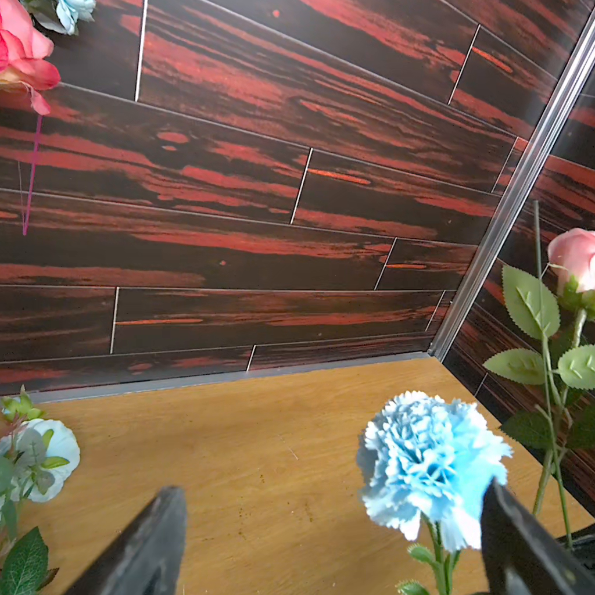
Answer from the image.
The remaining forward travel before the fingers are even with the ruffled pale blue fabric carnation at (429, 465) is 0.049 m.
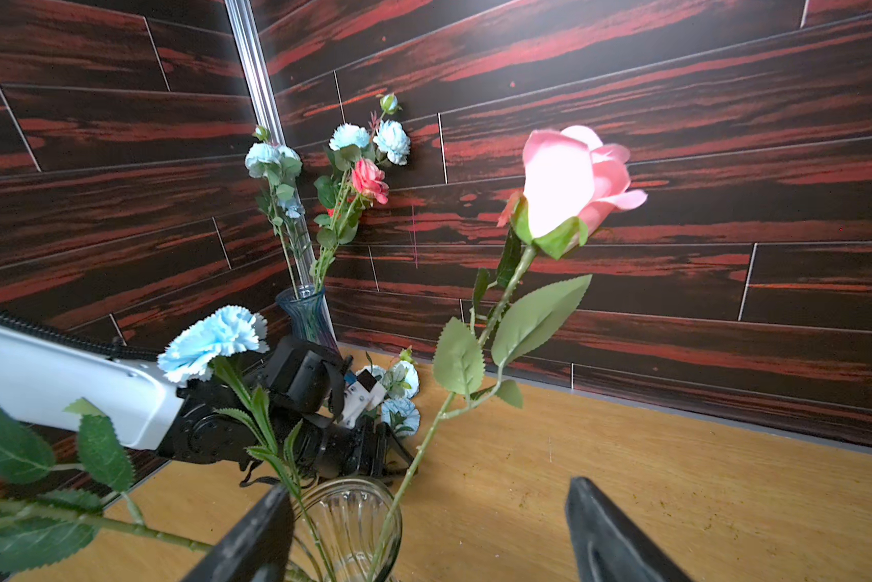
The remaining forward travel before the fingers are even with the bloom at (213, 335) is 0.137 m.
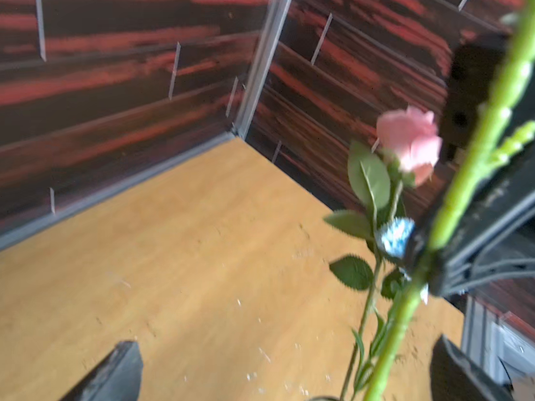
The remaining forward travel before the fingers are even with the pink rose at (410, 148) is 0.179 m.
